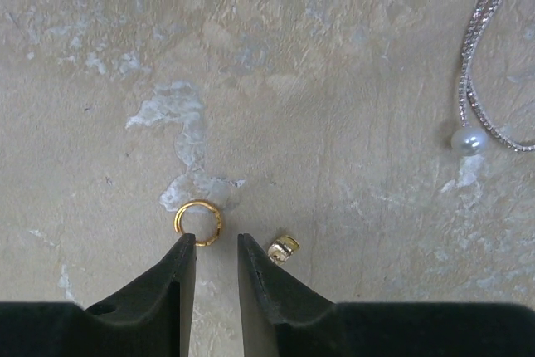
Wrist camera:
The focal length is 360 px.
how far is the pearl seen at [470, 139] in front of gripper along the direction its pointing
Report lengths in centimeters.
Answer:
2.0 cm
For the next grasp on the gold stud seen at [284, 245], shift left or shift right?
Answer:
right
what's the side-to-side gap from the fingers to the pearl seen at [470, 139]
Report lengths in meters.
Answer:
right 0.095 m
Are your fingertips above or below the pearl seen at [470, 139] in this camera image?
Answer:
below
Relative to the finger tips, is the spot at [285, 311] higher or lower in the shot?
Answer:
lower
